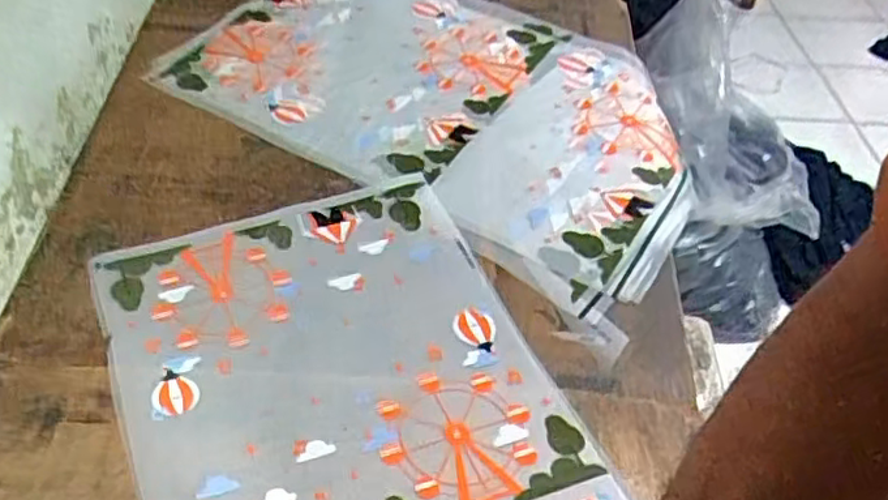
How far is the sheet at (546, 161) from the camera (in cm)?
84.4
